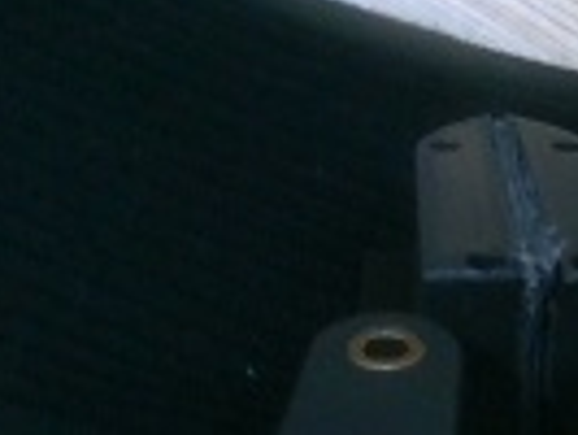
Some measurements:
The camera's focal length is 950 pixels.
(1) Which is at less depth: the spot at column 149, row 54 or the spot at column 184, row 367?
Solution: spot at column 184, row 367
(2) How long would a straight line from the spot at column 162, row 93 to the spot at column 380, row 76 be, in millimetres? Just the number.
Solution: 24
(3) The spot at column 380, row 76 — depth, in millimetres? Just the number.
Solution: 103
